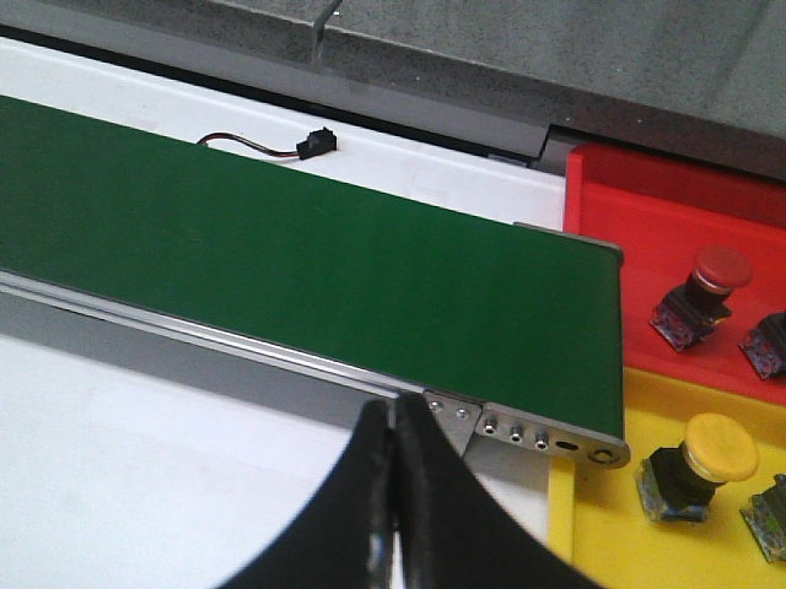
Camera frame vertical offset sign from the tool axis for the yellow button located at column 721, row 453	Down
the yellow button located at column 721, row 453 left/right of gripper	Right
approach-axis distance from the fingertips to the yellow button located at column 721, row 453	17 cm
camera depth of the red button located at column 721, row 264	41 cm
sideways alignment to the red button located at column 721, row 264	Right 22 cm
